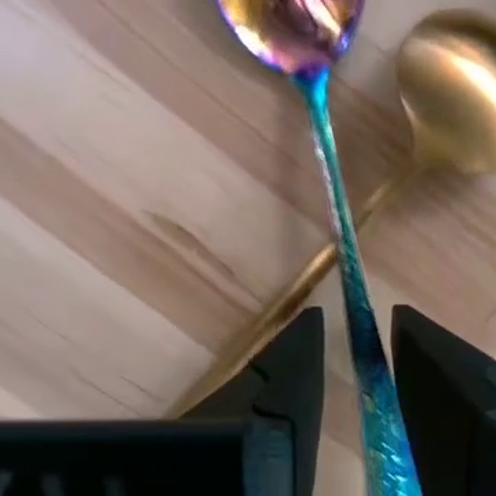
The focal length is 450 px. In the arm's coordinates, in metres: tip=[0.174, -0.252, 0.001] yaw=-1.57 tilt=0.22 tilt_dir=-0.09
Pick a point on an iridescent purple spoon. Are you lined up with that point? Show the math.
Iridescent purple spoon: at (295, 32)
Where the gripper would land: (358, 323)
Offset right in the image ≈ -0.015 m
Offset up in the image ≈ 0.070 m
Image right, in the arm's axes = (cos(yaw), sin(yaw)) = (cos(-1.57), sin(-1.57)) = (0.001, -1.000)
Image up, in the arm's axes = (-sin(yaw), cos(yaw)) = (1.000, 0.001)
Move = offset right × image right + offset up × image up = -0.015 × (0.001, -1.000) + 0.070 × (1.000, 0.001) = (0.070, 0.015) m
Target = tip + move = (0.174, -0.252) + (0.070, 0.015) = (0.244, -0.237) m
Length of the move = √(0.070² + 0.015²) = 0.072 m
Lined up (within 0.02 m)? 0.072 ≥ 0.02, so no
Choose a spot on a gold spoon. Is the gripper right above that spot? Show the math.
Gold spoon: at (469, 81)
Where the gripper would land: (358, 323)
Offset right in the image ≈ 0.025 m
Offset up in the image ≈ 0.058 m
Image right, in the arm's axes = (cos(yaw), sin(yaw)) = (cos(-1.57), sin(-1.57)) = (0.001, -1.000)
Image up, in the arm's axes = (-sin(yaw), cos(yaw)) = (1.000, 0.001)
Move = offset right × image right + offset up × image up = 0.025 × (0.001, -1.000) + 0.058 × (1.000, 0.001) = (0.058, -0.025) m
Target = tip + move = (0.174, -0.252) + (0.058, -0.025) = (0.232, -0.277) m
Length of the move = √(0.058² + (-0.025)²) = 0.063 m
Lined up (within 0.02 m)? 0.063 ≥ 0.02, so no
